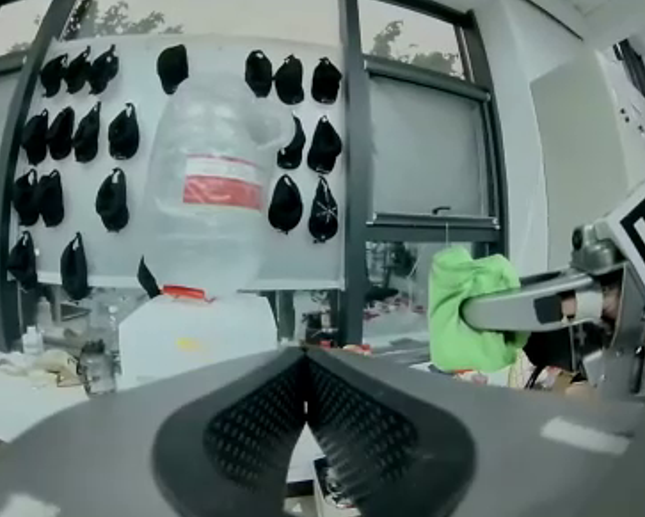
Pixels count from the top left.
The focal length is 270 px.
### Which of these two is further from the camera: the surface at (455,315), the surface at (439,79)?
The surface at (439,79)

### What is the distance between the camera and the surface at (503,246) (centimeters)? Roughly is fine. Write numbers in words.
One hundred thirty-five centimetres

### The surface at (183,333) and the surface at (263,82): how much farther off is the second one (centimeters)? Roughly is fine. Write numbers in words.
Fifty-nine centimetres

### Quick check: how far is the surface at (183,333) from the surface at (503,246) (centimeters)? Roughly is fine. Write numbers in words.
One hundred fifty-five centimetres

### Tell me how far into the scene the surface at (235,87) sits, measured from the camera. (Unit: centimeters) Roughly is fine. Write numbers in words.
Forty-six centimetres

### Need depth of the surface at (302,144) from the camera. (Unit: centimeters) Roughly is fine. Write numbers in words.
One hundred ten centimetres

